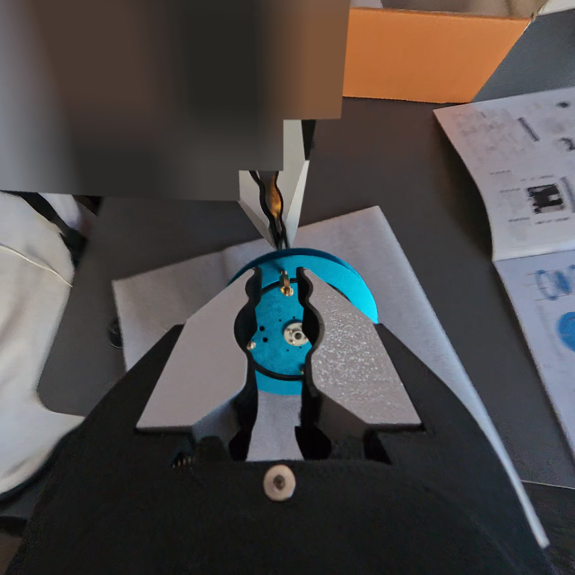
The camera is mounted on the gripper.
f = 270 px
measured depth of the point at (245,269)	18.9 cm
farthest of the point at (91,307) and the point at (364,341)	the point at (91,307)
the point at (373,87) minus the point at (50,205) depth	9.5 cm
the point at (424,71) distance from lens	31.0 cm
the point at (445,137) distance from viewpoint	32.8 cm
